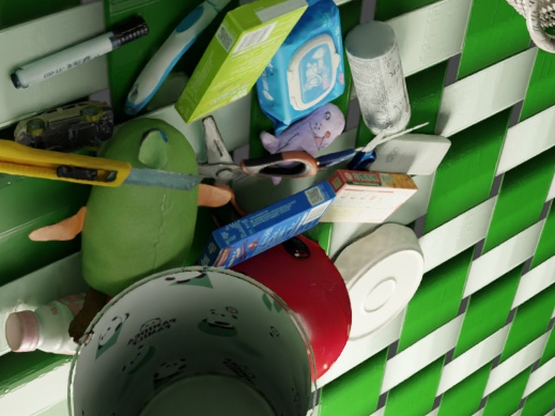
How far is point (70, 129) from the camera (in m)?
0.864
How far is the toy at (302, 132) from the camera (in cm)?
110.9
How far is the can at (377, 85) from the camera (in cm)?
112.7
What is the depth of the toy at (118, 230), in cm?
97.6
